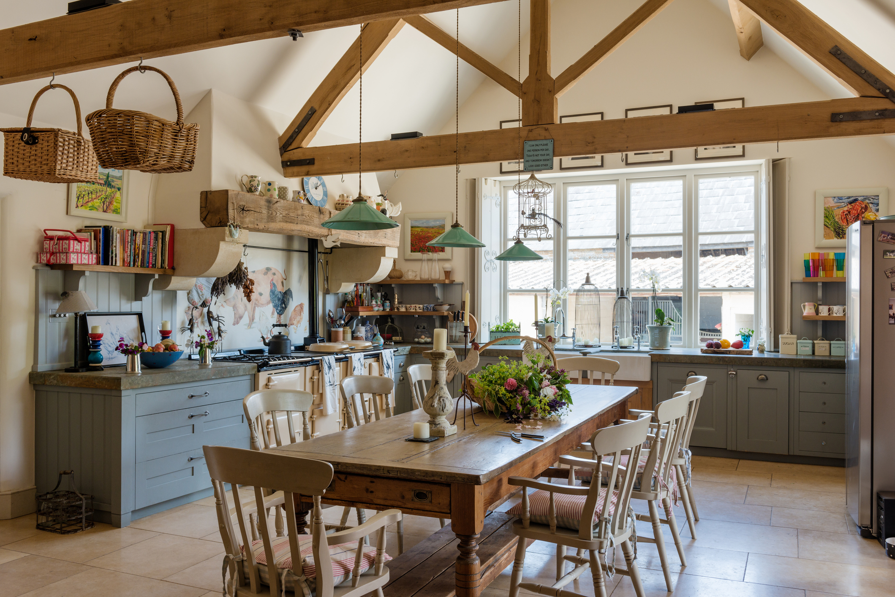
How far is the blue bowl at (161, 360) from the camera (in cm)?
486.7
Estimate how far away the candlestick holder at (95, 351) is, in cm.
467.6
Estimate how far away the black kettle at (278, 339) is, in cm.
599.2
